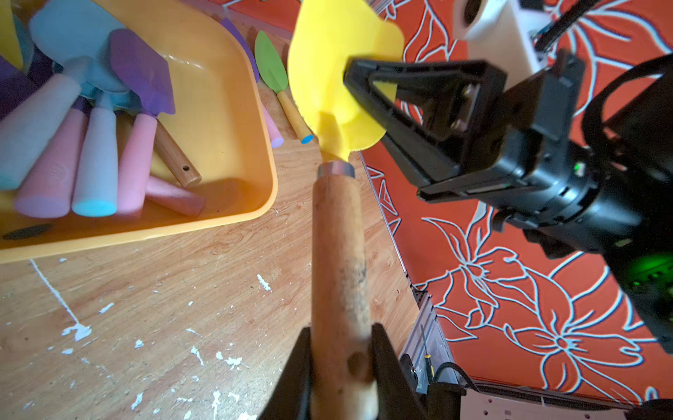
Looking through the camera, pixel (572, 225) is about 0.14 meters away.
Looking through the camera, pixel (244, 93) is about 0.33 meters away.
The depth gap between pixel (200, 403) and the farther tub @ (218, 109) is 0.10 meters.
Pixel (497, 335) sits 0.62 meters from the camera.
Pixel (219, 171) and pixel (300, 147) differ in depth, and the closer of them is pixel (219, 171).
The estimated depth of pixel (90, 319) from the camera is 0.21 meters.
